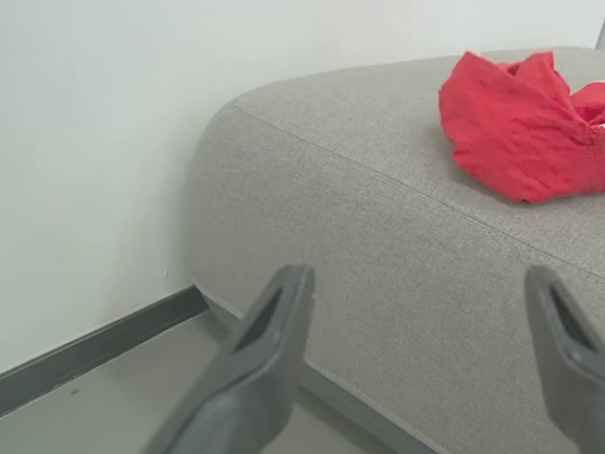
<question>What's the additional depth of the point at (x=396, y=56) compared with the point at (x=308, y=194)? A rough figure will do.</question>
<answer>36cm</answer>
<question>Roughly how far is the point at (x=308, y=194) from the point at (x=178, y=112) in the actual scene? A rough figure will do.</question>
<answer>22cm</answer>
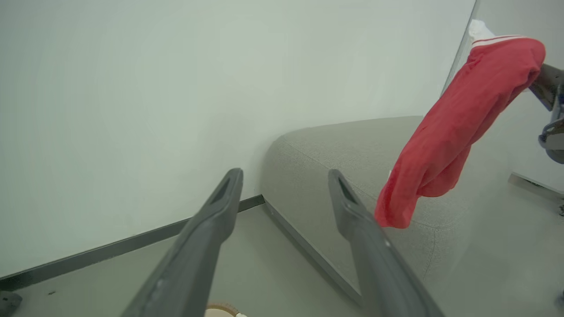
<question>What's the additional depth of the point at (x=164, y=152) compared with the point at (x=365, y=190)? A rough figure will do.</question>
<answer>10cm</answer>
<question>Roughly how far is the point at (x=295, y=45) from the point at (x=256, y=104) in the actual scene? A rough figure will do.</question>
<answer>22cm</answer>
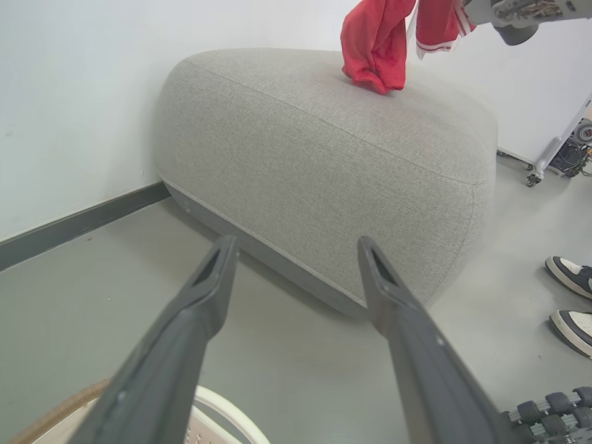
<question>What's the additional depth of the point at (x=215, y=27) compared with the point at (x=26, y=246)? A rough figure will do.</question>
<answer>12cm</answer>
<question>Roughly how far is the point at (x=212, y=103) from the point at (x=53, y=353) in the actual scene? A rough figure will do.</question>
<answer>41cm</answer>
